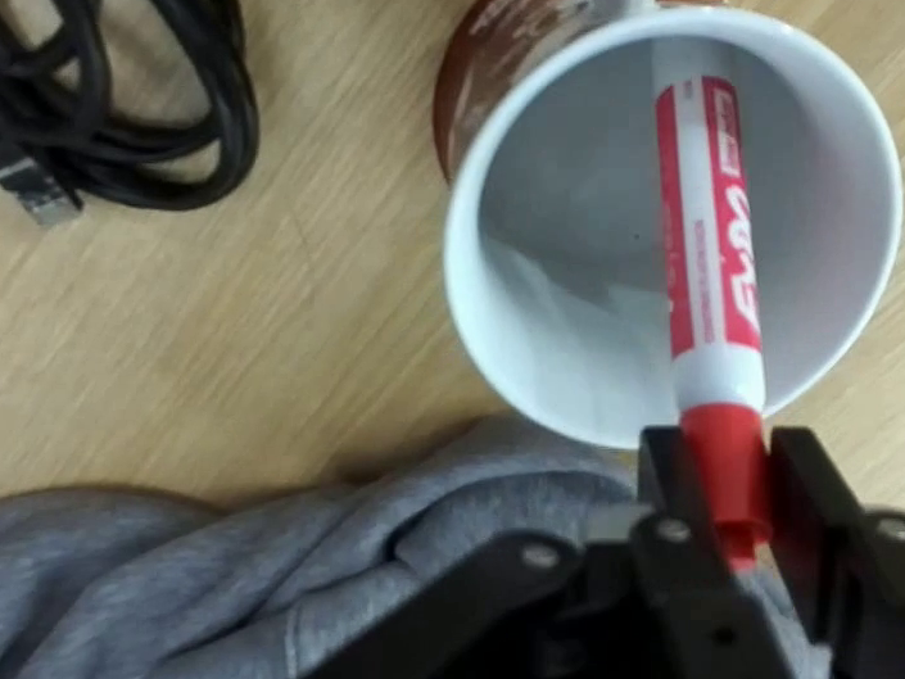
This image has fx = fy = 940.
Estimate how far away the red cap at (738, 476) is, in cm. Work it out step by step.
Physical size ≈ 2.6 cm
Opposite edges: (715, 403), (760, 544)
Apparent size = √((760 - 715)² + (544 - 403)²) = 148 px
Distance = focal length × physical size / apparent size = 940 × 2.6 / 148 = 16.5 cm
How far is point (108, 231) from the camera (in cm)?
25.9
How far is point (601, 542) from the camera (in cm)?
13.6
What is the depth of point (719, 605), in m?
0.103
